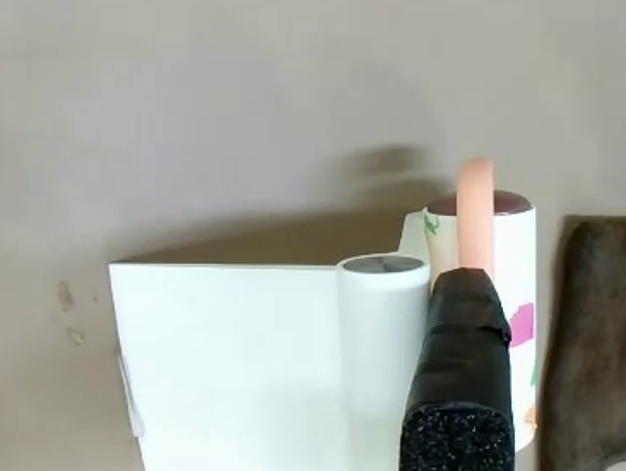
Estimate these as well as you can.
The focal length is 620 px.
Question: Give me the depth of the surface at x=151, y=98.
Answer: about 209 millimeters

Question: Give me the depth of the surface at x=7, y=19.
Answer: about 182 millimeters

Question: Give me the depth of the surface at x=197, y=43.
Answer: about 213 millimeters

